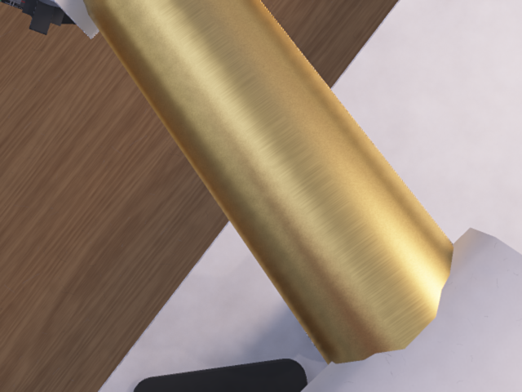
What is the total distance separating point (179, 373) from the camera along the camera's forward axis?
87.6 centimetres

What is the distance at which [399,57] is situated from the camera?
2.950ft

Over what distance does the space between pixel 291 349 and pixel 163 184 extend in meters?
0.77

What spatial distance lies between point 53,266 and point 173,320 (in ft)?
2.50

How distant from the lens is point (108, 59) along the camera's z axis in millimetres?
1582

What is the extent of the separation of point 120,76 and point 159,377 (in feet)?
2.90

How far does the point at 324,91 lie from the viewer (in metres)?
0.32

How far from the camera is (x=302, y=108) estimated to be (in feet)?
1.00

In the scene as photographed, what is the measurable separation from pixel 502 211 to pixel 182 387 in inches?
18.14

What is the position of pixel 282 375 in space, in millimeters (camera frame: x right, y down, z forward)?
(27, 223, 873)

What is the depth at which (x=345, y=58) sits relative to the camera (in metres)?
1.58

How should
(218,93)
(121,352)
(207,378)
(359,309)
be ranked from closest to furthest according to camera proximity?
(359,309), (218,93), (207,378), (121,352)

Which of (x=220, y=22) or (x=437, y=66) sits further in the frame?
(x=437, y=66)

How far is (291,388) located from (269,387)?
0.090 ft

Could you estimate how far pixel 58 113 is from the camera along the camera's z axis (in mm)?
1576

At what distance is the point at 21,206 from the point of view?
1.57 m

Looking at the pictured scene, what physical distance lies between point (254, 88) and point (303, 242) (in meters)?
0.07

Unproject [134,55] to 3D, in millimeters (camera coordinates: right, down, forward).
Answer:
(-61, -67, 336)

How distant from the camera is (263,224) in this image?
0.30m

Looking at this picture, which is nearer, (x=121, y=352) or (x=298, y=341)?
(x=298, y=341)

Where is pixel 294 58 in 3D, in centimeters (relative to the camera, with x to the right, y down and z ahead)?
(1.5, -6.3, 32.1)

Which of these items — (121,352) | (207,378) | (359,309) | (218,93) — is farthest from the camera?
(121,352)

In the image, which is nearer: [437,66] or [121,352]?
[437,66]
